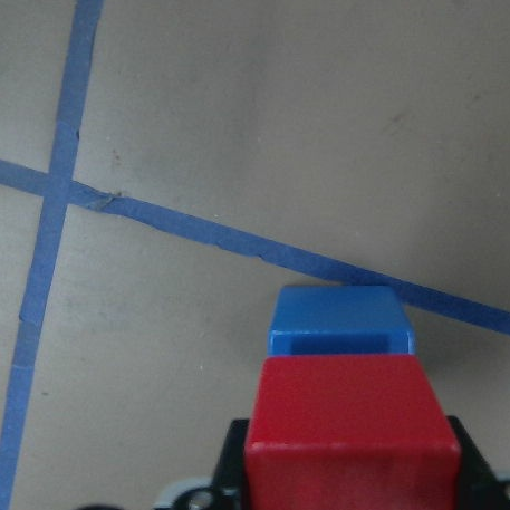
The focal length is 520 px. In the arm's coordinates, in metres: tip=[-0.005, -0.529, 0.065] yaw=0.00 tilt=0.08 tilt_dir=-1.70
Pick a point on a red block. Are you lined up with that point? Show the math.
Red block: at (353, 448)
Going straight down, the gripper lands at: (334, 364)
Error right in the image ≈ 0.000 m
Error up in the image ≈ 0.021 m (measured in the arm's xy plane; from this camera angle, the point appears below the landing spot)
Image right, in the arm's axes = (cos(yaw), sin(yaw)) = (cos(0.00), sin(0.00)) = (1.000, 0.000)
Image up, in the arm's axes = (-sin(yaw), cos(yaw)) = (0.000, 1.000)
Move = error right × image right + error up × image up = 0.000 × (1.000, 0.000) + 0.021 × (0.000, 1.000) = (0.000, 0.021) m
Target = tip + move = (-0.005, -0.529) + (0.000, 0.021) = (-0.005, -0.508) m
Distance to move = √(0.000² + 0.021²) = 0.021 m
Lined up (within 0.02 m)? 0.021 ≥ 0.02, so no
